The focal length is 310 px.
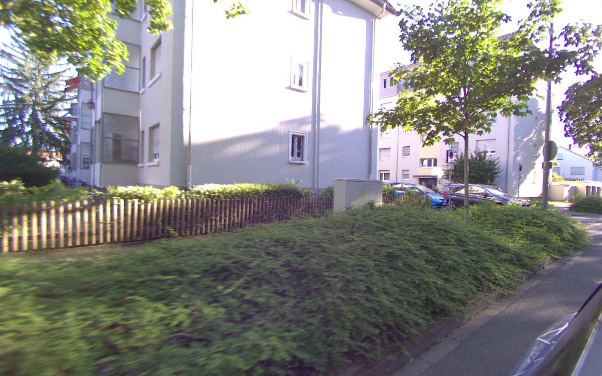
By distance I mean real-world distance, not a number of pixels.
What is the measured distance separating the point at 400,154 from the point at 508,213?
30.3m

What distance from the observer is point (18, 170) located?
61.9 feet

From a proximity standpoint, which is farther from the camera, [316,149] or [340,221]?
[316,149]

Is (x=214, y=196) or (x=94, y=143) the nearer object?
(x=214, y=196)

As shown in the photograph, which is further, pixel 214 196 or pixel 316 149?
pixel 316 149

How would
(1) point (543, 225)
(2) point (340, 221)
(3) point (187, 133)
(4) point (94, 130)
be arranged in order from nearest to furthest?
(2) point (340, 221) < (1) point (543, 225) < (3) point (187, 133) < (4) point (94, 130)

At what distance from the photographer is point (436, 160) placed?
37.7 metres

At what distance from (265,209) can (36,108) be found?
174ft

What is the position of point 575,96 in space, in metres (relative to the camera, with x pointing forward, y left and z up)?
(28.81, -25.76, 7.85)

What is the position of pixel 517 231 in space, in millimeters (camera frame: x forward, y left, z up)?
(7246, -5135, -1050)

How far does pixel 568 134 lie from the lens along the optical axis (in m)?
29.7

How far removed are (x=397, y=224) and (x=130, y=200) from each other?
529cm

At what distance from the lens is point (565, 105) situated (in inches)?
1168

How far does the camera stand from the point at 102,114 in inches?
515

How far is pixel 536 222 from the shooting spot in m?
7.98

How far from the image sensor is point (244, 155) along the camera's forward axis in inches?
464

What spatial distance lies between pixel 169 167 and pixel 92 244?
14.8 feet

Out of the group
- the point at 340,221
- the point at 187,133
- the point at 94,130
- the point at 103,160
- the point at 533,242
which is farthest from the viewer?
the point at 94,130

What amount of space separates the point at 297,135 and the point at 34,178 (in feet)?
57.9

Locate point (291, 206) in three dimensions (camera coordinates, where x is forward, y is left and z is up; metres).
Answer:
(8.83, 0.16, -0.59)

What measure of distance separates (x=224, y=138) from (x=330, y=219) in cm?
741

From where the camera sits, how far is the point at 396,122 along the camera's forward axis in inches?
335

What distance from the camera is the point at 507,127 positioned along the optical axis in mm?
28808
